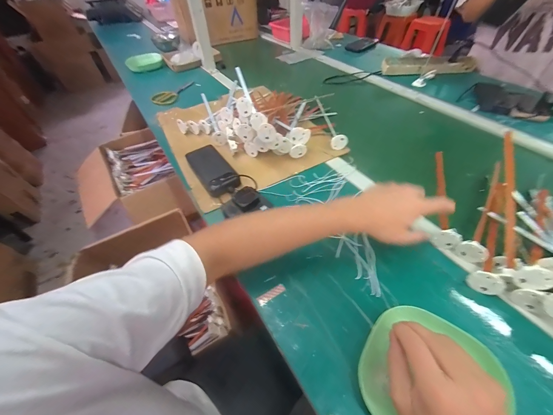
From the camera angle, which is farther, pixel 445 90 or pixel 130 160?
pixel 130 160

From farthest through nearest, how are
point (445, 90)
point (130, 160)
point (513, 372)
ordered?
1. point (130, 160)
2. point (445, 90)
3. point (513, 372)

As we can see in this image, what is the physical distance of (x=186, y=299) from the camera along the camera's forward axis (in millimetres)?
268

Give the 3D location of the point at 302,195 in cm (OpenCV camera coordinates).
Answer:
(5.4, -2.4, 48.9)

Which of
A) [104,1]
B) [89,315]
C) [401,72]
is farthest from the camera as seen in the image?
[104,1]

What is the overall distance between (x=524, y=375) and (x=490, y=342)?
40mm

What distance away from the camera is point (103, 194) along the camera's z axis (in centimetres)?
117.9

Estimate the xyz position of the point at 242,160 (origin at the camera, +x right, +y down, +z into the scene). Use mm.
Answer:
(-86, -116, 593)

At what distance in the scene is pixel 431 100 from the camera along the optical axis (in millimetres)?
763

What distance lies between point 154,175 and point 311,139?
3.259ft

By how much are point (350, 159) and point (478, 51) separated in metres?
0.872

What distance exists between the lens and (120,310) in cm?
20.8

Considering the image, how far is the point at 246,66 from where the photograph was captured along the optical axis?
57.27 inches

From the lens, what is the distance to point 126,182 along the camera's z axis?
4.044 ft

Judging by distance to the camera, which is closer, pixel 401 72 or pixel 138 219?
pixel 401 72

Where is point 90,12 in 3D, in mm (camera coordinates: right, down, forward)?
(-1400, -1467, 1791)

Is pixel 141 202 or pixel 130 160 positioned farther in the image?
pixel 130 160

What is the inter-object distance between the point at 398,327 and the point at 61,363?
11.58 inches

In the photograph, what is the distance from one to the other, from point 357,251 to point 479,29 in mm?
1134

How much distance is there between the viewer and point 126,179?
124.3cm

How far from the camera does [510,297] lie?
339 millimetres

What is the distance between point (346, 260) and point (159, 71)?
44.64 inches

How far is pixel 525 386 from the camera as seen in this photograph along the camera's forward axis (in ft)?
0.918
